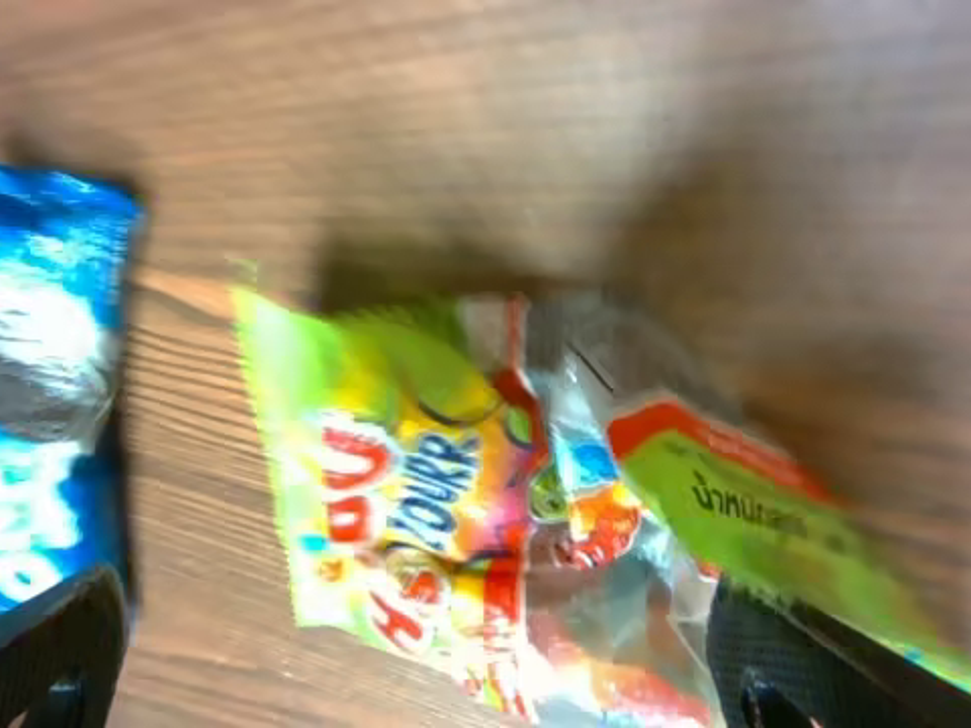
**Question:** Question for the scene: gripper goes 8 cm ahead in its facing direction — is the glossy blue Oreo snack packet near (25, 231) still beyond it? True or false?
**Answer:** True.

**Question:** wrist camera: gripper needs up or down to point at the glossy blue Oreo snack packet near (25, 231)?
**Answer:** Up.

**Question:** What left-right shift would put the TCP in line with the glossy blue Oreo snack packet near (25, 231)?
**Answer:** 11 cm left.

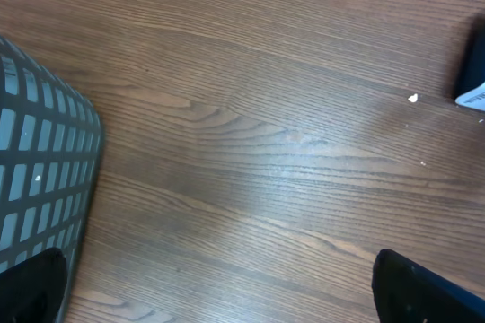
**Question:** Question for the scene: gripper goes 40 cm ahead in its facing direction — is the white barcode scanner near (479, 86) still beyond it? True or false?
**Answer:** False.

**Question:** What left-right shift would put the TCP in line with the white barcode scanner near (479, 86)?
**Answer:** 30 cm right.

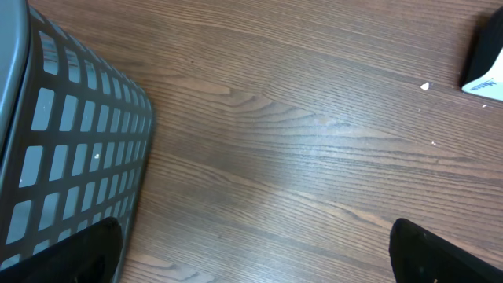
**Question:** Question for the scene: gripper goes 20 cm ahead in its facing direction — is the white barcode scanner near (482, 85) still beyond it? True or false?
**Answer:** True.

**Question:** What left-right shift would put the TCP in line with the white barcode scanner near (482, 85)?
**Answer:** 31 cm right.

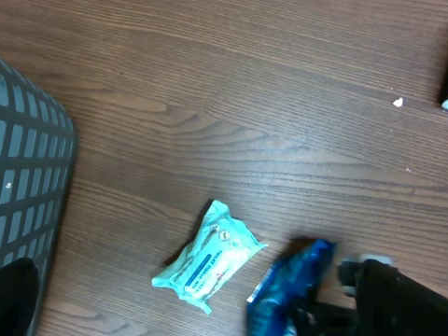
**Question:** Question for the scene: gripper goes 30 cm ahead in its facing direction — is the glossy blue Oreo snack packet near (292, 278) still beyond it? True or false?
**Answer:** False.

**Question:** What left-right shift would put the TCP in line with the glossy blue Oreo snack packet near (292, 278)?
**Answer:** 12 cm right.

